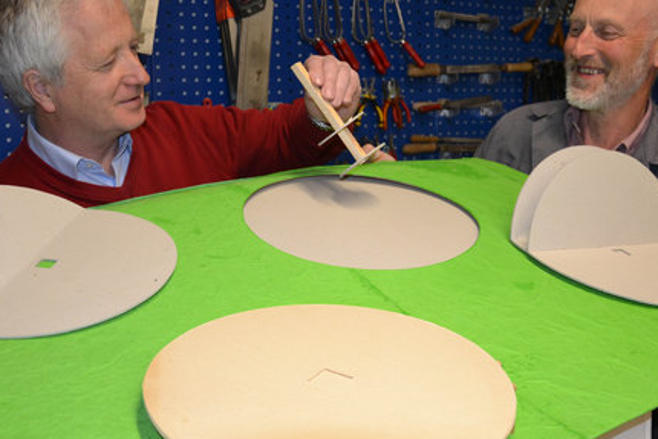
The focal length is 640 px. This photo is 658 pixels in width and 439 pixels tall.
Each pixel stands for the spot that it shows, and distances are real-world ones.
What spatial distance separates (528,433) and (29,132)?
133 cm

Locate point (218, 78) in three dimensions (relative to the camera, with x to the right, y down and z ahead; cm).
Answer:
(-45, -57, 255)

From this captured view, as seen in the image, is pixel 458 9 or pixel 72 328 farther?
pixel 458 9

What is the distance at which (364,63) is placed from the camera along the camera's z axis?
2881mm

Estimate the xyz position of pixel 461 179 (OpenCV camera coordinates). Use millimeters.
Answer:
(287, -87, 1380)

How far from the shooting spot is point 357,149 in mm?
1155

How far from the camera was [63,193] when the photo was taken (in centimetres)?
140

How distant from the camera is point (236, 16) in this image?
251 centimetres

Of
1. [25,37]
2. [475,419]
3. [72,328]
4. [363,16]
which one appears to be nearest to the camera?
[475,419]

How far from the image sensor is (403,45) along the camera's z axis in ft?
9.66

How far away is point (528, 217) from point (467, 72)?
2.16 metres

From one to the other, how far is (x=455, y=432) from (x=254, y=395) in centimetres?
20

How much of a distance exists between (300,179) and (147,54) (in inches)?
52.3

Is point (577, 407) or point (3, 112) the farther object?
point (3, 112)

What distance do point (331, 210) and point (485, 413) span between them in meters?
0.58

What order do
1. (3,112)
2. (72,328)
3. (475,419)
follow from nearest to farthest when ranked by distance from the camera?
(475,419), (72,328), (3,112)

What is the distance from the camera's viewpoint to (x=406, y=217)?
118cm

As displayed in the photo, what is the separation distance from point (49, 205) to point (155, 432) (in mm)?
515

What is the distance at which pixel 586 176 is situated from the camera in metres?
1.13

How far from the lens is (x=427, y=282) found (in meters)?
0.98

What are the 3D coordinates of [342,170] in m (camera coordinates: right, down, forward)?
(0.03, -0.11, 1.37)

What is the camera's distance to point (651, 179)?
120 cm

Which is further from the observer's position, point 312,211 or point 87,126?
point 87,126
